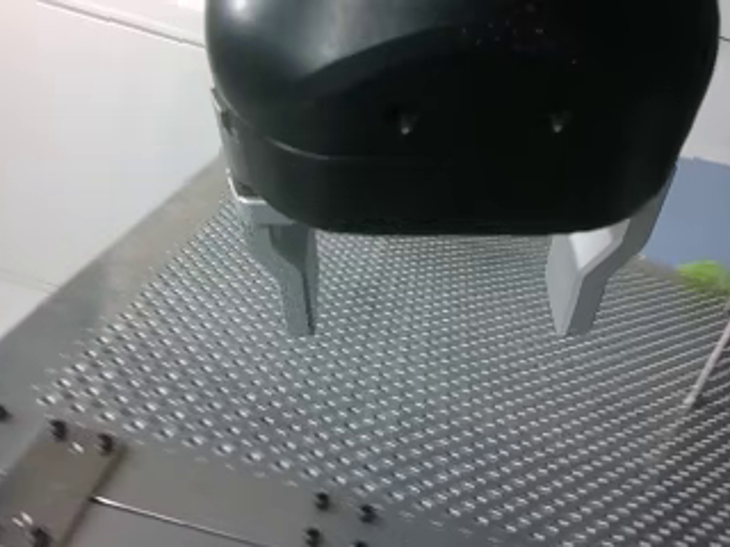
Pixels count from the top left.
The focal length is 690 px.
Input: Between pixel <430, 315> and pixel <505, 456>, what's closest to the camera?
Output: Pixel <505, 456>.
Input: Which one's further back, pixel <667, 229> or pixel <190, 331>?
Output: Pixel <667, 229>.
Input: Looking from the camera, how much further away is pixel <12, 260> than the perforated table at <439, 445>?
Output: 120.6cm.
Input: In this picture, how far from the camera is pixel <630, 482>?
Output: 54.5cm.
